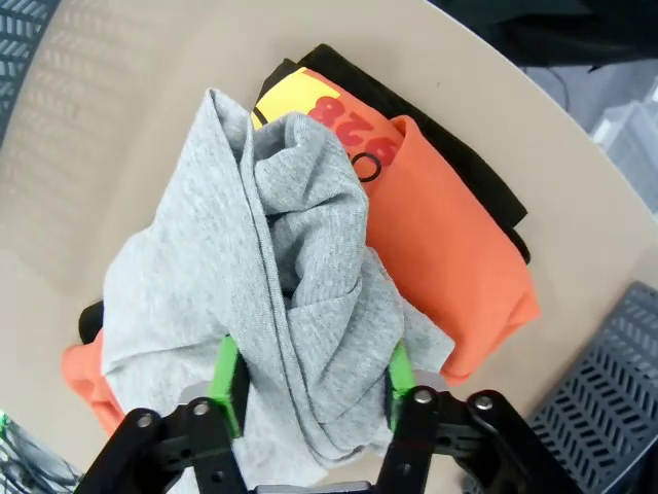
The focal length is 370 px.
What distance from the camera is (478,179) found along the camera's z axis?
0.213 metres

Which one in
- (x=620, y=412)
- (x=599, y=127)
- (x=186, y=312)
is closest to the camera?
(x=186, y=312)

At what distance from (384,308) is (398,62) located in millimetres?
170

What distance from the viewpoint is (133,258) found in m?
0.167

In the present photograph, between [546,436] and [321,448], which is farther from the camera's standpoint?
[546,436]

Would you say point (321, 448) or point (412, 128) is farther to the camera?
point (412, 128)

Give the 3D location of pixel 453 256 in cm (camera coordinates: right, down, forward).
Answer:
(5.7, 0.1, 16.7)

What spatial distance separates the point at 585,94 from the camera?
1009mm

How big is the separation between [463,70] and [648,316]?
24.4cm

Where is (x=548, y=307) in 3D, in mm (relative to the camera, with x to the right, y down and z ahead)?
(177, 43, 265)

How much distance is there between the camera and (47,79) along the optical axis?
216 mm

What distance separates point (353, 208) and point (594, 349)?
0.951 feet

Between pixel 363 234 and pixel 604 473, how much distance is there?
0.839 feet

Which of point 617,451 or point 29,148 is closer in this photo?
point 617,451

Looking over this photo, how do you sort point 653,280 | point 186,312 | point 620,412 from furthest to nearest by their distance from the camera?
1. point 653,280
2. point 620,412
3. point 186,312

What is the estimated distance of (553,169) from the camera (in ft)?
0.769

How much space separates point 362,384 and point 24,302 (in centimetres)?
34.1

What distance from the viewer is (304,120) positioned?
11.7 cm

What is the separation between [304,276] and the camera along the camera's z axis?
0.118 metres

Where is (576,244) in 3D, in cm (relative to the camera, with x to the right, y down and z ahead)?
(19.3, -0.8, 25.0)

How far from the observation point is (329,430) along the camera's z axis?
5.08 inches

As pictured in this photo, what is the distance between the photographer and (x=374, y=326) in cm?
12.7

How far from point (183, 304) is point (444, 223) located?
0.390 feet
